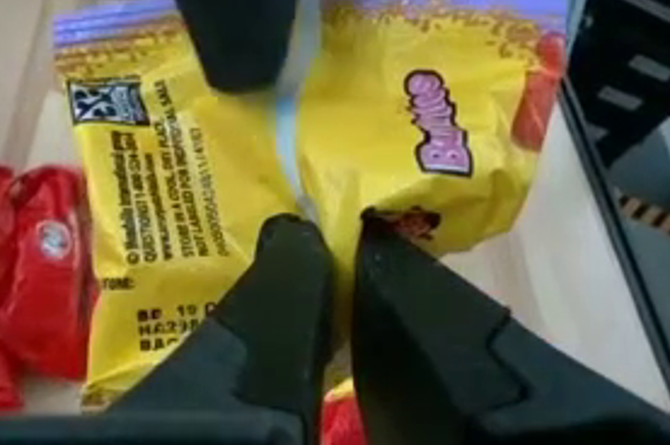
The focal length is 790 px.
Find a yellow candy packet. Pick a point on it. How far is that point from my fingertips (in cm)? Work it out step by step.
Where the fingertips would meet: pixel (335, 250), depth ~ 11.0 cm
Yellow candy packet: pixel (397, 139), depth ~ 10.5 cm
Forward = object depth - fingertip depth = 10.5 - 11.0 = -0.5 cm
Right of the fingertips ~ 0.8 cm
Down from the fingertips ~ -1.6 cm
Total distance = sqrt(forward**2 + right**2 + down**2) = sqrt((-0.5)**2 + 0.8**2 + (-1.6)**2) = 1.9 cm
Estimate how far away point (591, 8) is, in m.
0.656
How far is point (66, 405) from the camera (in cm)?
24.5
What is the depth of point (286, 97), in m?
0.112
